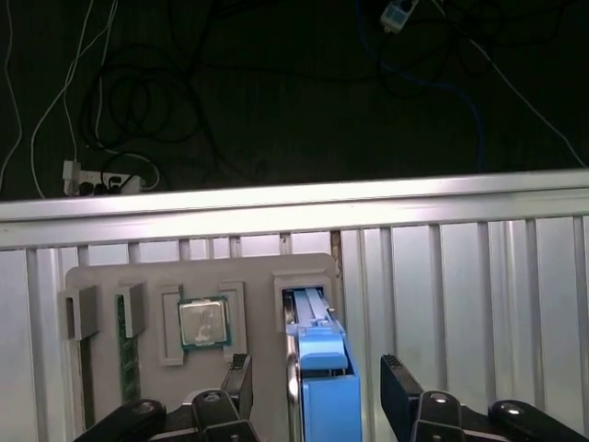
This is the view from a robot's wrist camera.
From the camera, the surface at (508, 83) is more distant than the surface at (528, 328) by 84 cm.
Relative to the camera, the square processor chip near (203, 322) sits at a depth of 27 cm.
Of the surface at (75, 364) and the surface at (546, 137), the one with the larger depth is the surface at (546, 137).
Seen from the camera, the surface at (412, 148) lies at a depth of 113 cm.
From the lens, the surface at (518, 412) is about 10 cm away.
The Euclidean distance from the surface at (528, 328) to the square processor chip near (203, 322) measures 26 cm.
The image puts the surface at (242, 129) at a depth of 111 cm.
